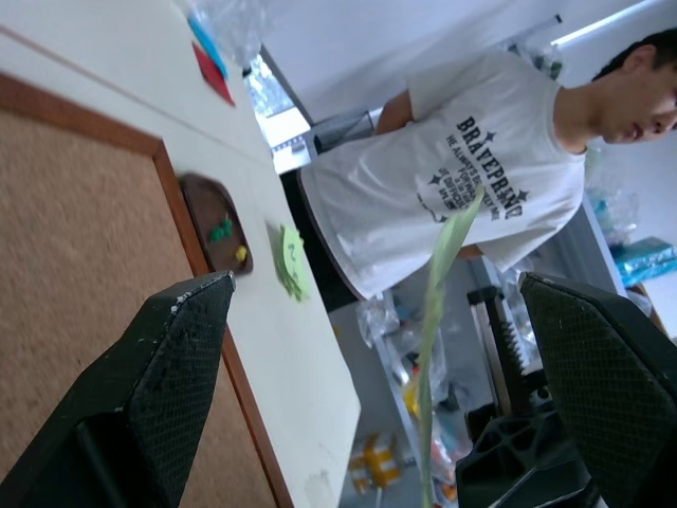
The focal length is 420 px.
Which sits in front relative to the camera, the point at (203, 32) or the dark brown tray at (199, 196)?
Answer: The dark brown tray at (199, 196) is closest.
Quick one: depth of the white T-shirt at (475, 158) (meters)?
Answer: That's 0.856 m.
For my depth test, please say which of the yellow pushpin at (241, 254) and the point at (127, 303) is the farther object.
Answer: the yellow pushpin at (241, 254)
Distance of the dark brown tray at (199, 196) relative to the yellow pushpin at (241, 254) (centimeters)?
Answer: 6.5 cm
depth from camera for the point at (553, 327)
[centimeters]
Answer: About 8.9 cm from the camera.
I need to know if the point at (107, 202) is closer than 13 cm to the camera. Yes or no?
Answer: No
